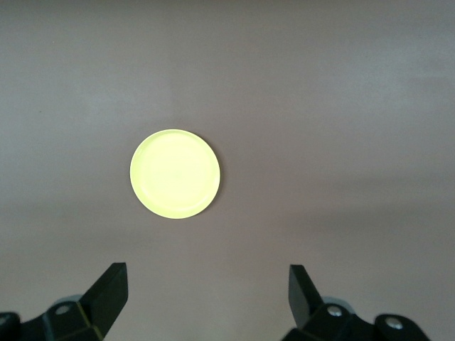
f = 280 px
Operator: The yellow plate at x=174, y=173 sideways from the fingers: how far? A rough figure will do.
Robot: 10 cm to the left.
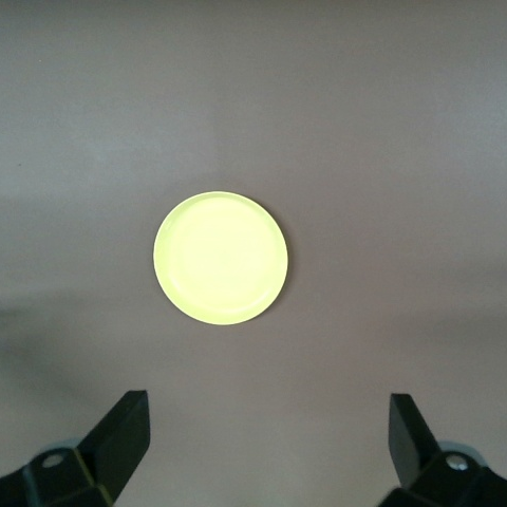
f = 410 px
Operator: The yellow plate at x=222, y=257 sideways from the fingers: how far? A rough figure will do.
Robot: 9 cm to the left.
